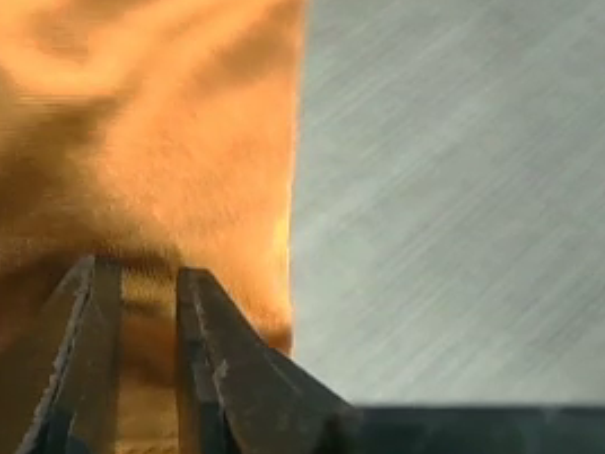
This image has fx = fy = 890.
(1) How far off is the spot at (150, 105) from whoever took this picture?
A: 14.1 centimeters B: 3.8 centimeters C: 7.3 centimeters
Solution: A: 14.1 centimeters
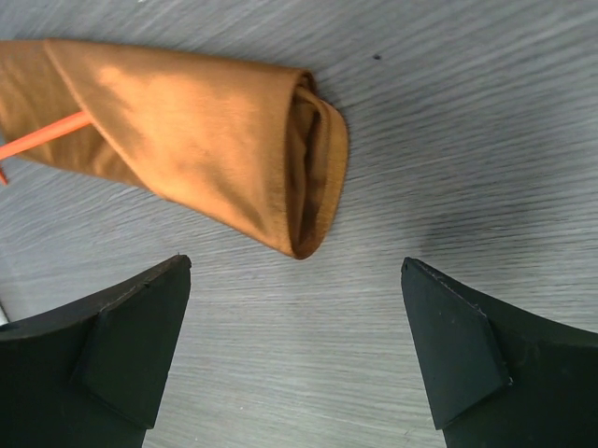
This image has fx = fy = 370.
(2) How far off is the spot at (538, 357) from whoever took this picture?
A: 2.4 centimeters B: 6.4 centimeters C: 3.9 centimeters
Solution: B: 6.4 centimeters
